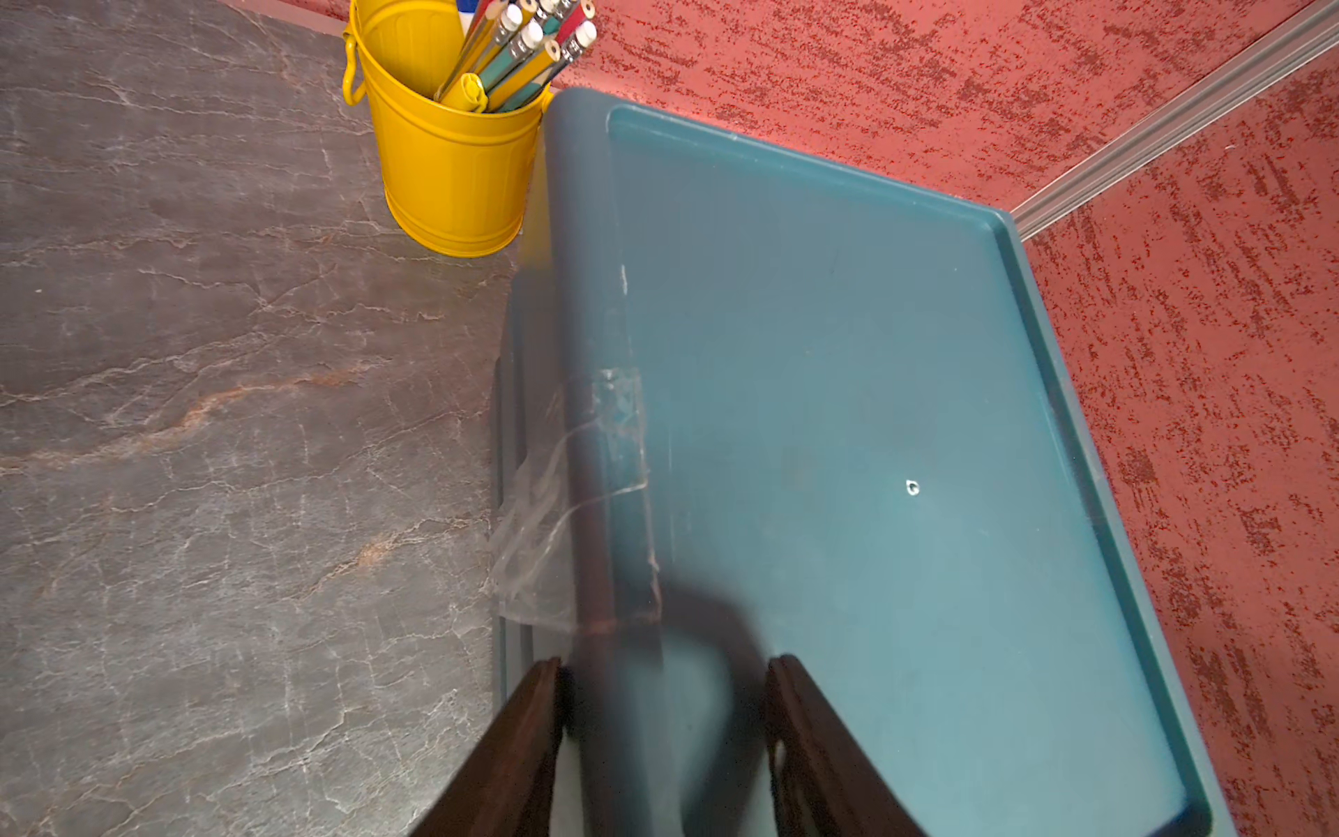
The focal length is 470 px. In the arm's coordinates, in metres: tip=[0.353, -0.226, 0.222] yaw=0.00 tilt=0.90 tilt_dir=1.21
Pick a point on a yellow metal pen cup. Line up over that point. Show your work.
Yellow metal pen cup: pixel (457, 161)
Going straight down, the gripper lands at: (664, 681)
Gap right in the picture ~ -0.067 m
Gap up in the picture ~ 0.228 m
Picture right, in the arm's axes = (cos(yaw), sin(yaw)) = (cos(0.00), sin(0.00)) = (1.000, 0.000)
Picture up, in the arm's axes = (-sin(yaw), cos(yaw)) = (0.000, 1.000)
Move = gap right * picture right + gap up * picture up = -0.067 * (1.000, 0.000) + 0.228 * (0.000, 1.000) = (-0.067, 0.228) m
Target = tip + move = (0.353, -0.226) + (-0.067, 0.228) = (0.286, 0.002) m
Distance to move = sqrt((-0.067)**2 + 0.228**2) = 0.238 m
Lined up to begin with (within 0.02 m)? 0.238 >= 0.02, so no
